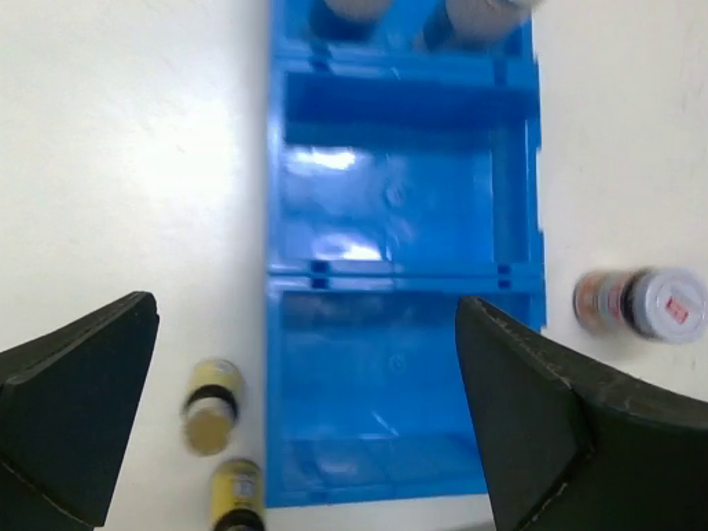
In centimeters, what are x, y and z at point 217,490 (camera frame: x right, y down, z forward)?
(-10.1, 16.6, 39.8)

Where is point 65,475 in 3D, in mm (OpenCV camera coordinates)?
(-54, 40, 99)

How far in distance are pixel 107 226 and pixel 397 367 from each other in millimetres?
278

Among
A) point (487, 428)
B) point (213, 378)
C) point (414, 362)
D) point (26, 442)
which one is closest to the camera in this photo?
point (26, 442)

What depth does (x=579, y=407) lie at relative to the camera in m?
0.078

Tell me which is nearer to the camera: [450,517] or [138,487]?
[138,487]

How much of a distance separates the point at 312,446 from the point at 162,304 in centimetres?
17.3

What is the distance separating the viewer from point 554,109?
0.535 metres

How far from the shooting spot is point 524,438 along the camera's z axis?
0.099 meters

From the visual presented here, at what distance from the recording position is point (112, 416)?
119 millimetres

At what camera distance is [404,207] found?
0.494 meters

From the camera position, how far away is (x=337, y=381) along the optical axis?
47.5 cm

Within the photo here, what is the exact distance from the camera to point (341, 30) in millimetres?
415

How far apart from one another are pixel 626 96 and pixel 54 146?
54.3 cm

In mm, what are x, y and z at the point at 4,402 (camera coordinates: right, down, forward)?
(-54, 21, 80)

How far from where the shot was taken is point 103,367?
0.115 meters

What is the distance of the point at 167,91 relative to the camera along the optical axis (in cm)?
45.2

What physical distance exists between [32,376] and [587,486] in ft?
0.285

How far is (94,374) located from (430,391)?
0.412 m

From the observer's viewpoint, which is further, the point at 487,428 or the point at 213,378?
the point at 213,378

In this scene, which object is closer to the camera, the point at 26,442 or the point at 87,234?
the point at 26,442

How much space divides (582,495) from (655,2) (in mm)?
640

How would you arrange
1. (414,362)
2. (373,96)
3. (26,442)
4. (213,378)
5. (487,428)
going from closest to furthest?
(26,442), (487,428), (213,378), (373,96), (414,362)
